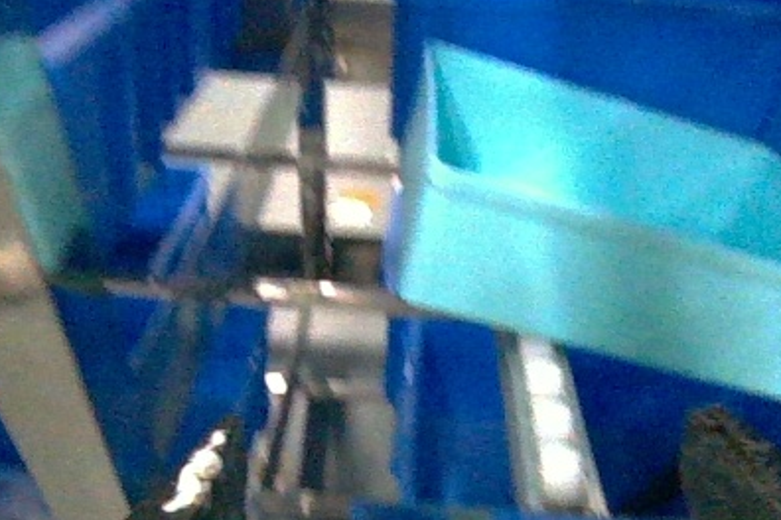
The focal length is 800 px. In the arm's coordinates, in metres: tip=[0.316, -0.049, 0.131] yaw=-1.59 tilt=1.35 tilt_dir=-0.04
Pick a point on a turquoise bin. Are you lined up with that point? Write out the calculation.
Turquoise bin: pixel (760, 292)
Where the gripper would land, going straight down: below the picture
Offset right in the picture ≈ 0.226 m
Offset up in the picture ≈ 0.270 m
Picture right, in the arm's axes = (cos(yaw), sin(yaw)) = (cos(-1.59), sin(-1.59)) = (-0.019, -1.000)
Picture up, in the arm's axes = (-sin(yaw), cos(yaw)) = (1.000, -0.019)
Move = offset right · picture right + offset up · picture up = 0.226 · (-0.019, -1.000) + 0.270 · (1.000, -0.019) = (0.266, -0.231) m
Target = tip + move = (0.316, -0.049) + (0.266, -0.231) = (0.582, -0.280) m
Distance to move = √(0.266² + (-0.231)²) = 0.352 m
Lined up (within 0.02 m)? 0.352 ≥ 0.02, so no
